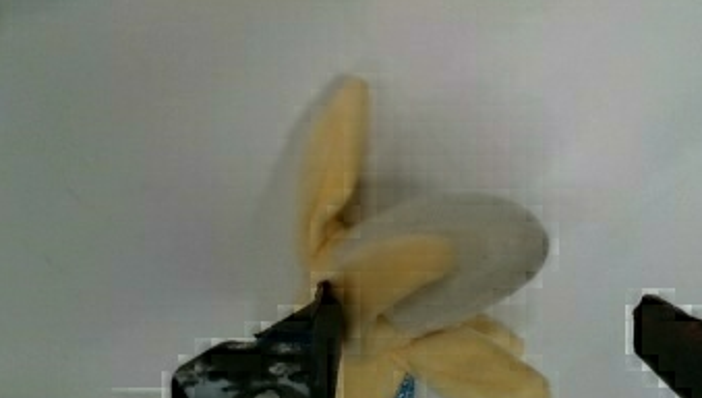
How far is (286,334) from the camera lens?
0.429 ft

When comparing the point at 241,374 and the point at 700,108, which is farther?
the point at 700,108

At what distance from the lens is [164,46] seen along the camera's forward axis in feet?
0.605

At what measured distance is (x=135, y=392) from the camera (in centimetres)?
19.6

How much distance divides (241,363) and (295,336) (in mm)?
15

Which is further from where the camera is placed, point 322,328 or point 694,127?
point 694,127

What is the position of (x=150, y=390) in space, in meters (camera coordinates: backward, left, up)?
(-0.197, 0.061, -0.058)

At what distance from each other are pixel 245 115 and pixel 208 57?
0.77 inches

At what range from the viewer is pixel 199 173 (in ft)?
0.637

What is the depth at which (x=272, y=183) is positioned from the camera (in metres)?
0.196

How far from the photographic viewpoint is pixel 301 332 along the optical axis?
0.132 metres

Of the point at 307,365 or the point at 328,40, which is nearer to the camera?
the point at 307,365

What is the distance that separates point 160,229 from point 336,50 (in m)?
0.075

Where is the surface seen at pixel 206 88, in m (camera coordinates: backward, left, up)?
(-0.189, 0.043, 0.033)

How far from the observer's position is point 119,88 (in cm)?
18.7

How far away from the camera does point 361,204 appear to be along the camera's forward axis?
0.196m

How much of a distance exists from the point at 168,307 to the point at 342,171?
2.67 inches

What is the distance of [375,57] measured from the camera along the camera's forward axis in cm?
18.9

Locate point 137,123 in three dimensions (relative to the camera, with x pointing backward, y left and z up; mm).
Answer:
(-190, 63, 22)

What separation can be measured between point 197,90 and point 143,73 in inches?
0.62

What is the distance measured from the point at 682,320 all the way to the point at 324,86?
0.375ft
